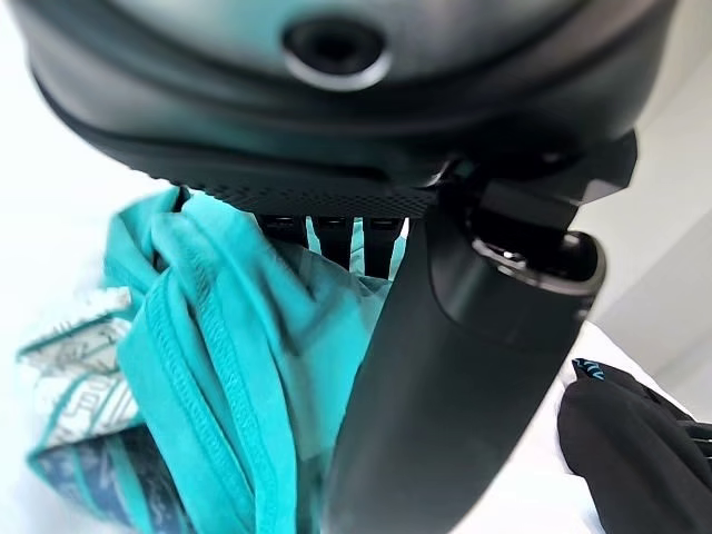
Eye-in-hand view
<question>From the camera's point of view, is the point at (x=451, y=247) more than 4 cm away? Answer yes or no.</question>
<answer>yes</answer>
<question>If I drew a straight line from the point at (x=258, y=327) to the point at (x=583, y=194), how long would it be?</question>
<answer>8.9 cm</answer>
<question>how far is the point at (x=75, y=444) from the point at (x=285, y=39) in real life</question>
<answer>13.0 cm</answer>
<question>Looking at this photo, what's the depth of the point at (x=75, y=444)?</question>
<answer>10.4 cm</answer>
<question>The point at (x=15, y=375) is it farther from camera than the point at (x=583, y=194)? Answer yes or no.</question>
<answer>yes</answer>
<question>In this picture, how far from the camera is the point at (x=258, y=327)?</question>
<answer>10.2 cm</answer>
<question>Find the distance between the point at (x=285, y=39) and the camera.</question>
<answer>4.6 cm</answer>
